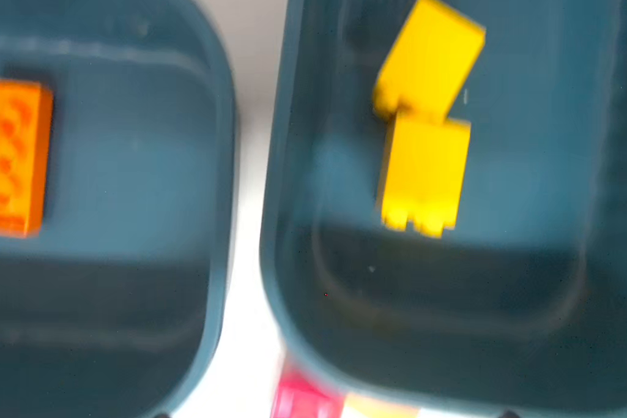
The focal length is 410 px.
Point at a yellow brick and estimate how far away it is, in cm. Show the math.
Position in the image: (437, 49)
Endpoints: (405, 108), (456, 11)
Size in the image = √((456 − 405)² + (108 − 11)²) = 110 px
Actual size ≈ 4.3 cm
Distance from the camera = focal length × actual size / size in the image = 410 × 4.3 / 110 = 16.0 cm
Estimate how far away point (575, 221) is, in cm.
20.3
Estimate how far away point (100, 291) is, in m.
0.205
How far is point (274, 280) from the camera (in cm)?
14.0
